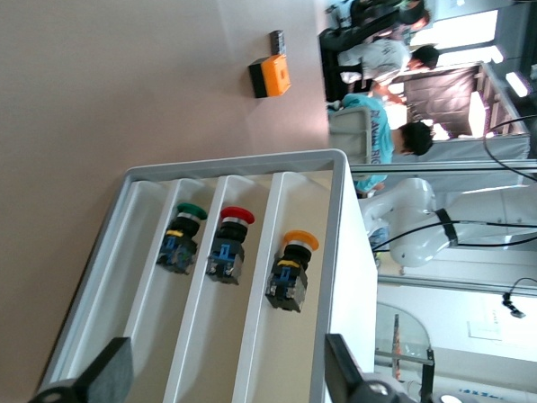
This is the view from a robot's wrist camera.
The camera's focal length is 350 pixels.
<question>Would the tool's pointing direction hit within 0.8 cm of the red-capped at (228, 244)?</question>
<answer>No.</answer>
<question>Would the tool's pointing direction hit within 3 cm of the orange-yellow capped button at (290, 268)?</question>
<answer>No.</answer>
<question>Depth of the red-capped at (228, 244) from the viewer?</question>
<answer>35.3 cm.</answer>
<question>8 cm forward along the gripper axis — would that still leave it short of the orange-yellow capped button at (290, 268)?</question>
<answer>Yes.</answer>
